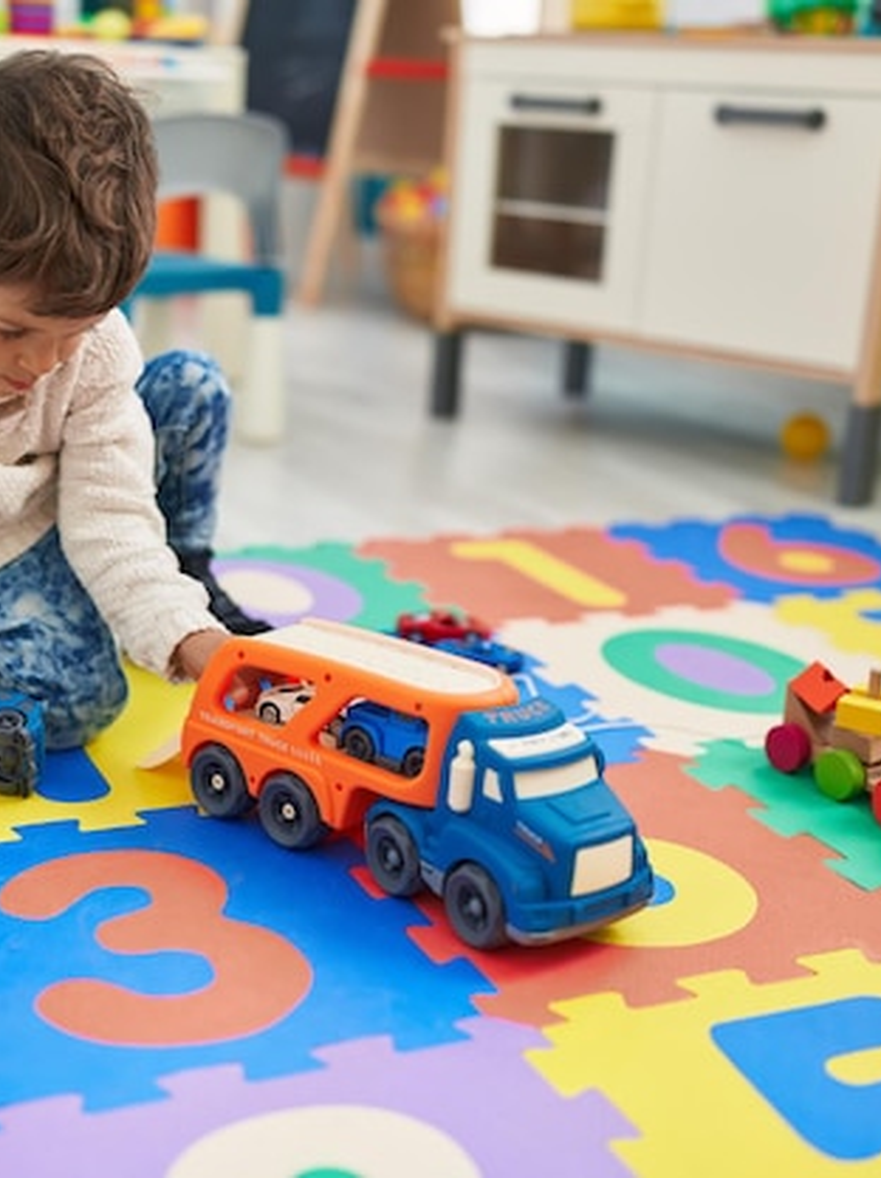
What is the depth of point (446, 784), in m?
0.97
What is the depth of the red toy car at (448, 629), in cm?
143.1
